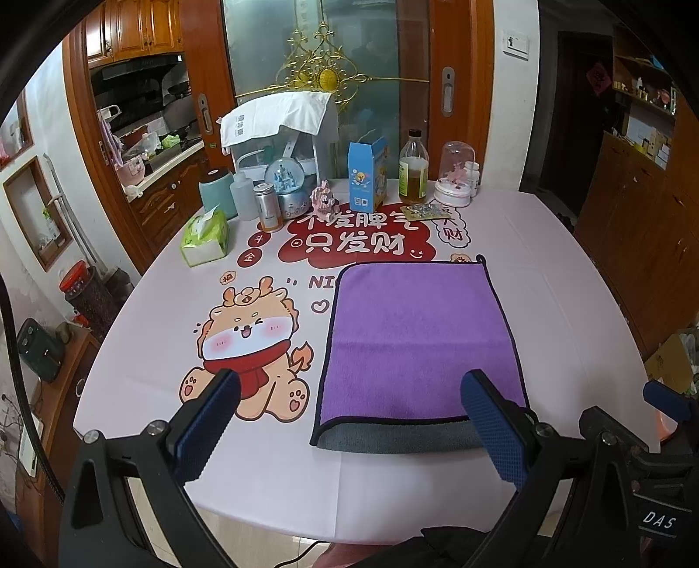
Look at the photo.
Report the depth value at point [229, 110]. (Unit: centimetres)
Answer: The depth is 65.9 cm.
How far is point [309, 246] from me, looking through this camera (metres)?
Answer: It's about 0.564 m away.
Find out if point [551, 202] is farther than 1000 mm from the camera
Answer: yep
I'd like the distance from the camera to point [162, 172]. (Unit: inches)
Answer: Depth: 49.7 in.
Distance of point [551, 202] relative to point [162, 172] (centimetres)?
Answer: 355.1 cm or so.
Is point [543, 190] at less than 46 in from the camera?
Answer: nope
